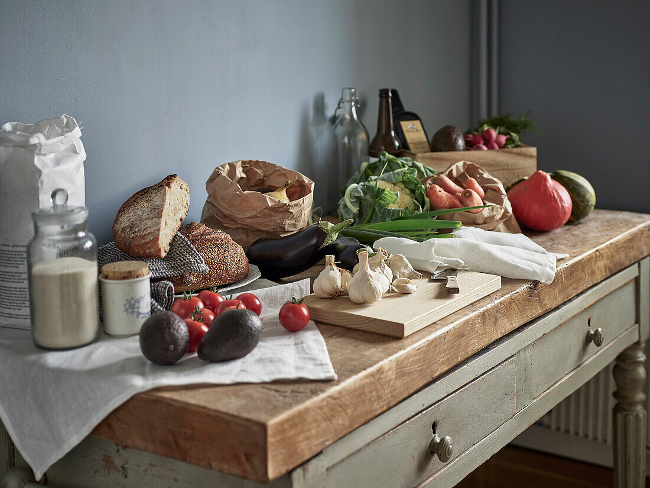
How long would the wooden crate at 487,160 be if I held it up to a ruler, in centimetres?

It's about 37.6 cm long.

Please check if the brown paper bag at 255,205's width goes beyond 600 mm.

no

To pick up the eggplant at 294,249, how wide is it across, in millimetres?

Looks like 79 mm.

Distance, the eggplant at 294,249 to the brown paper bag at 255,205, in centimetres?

Looks like 17.1 cm.

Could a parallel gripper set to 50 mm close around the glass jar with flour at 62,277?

no

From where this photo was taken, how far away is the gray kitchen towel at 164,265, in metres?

Depth: 1.822 m.

